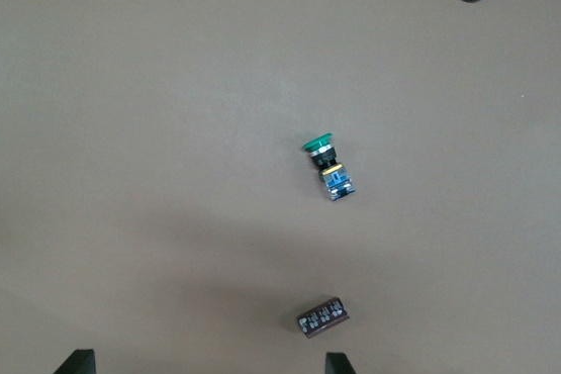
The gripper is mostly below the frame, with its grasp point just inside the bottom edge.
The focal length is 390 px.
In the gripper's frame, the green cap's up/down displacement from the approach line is 11.7 cm up.
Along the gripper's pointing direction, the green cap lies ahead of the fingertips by 32.3 cm.
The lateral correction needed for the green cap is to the right.
